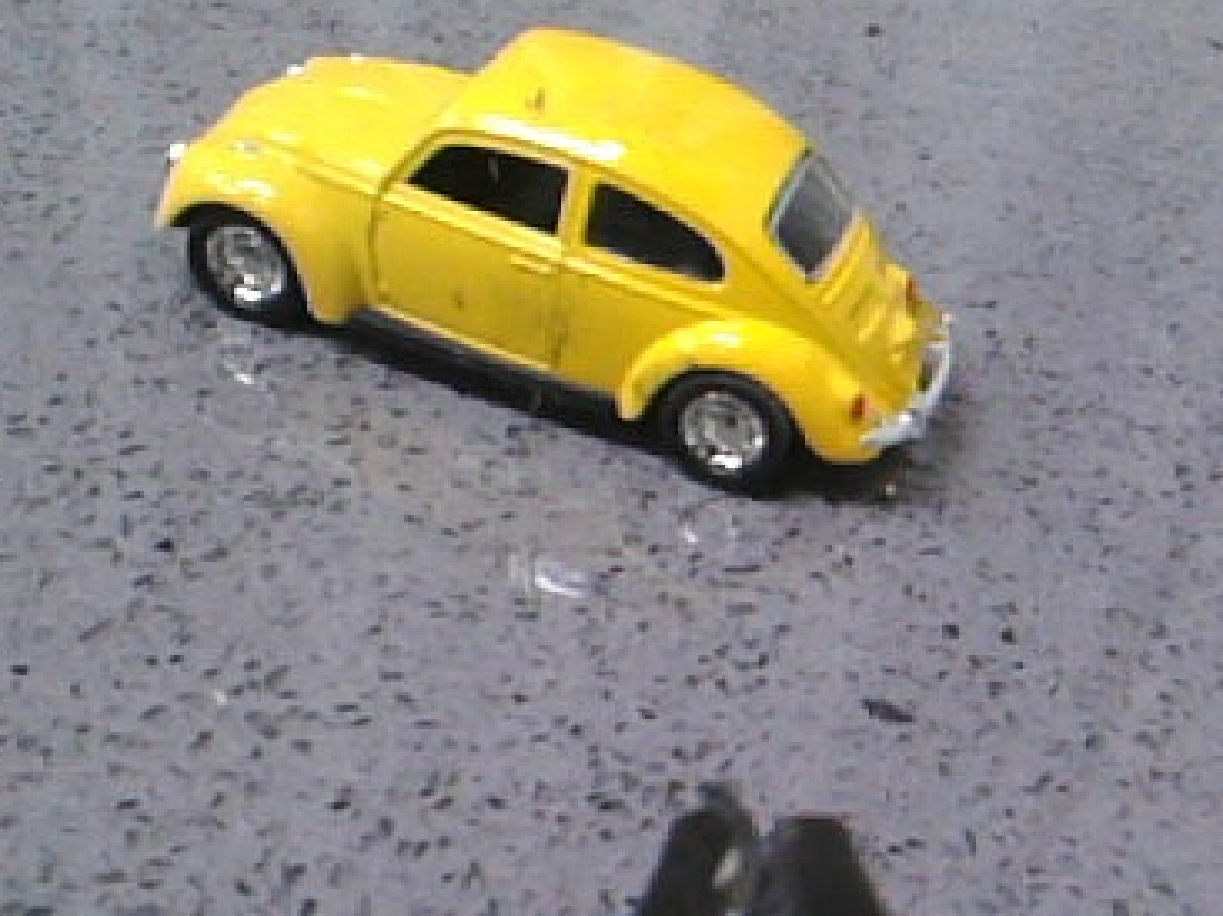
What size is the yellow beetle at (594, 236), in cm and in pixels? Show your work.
True span ≈ 10.4 cm
Endpoints: (233, 108), (948, 361)
Span in pixels = sqrt((948 - 233)^2 + (361 - 108)^2) = 758 px
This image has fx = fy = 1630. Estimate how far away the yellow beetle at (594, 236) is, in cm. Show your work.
Depth = focal length * true span / span in pixels = 1630 * 10.4 / 758 = 22.4 cm
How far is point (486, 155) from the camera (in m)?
0.206
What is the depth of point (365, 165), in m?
0.213
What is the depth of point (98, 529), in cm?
18.8
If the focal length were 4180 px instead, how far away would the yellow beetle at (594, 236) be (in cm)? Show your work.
Depth = focal length * true span / span in pixels = 4180 * 10.4 / 758 = 57.4 cm
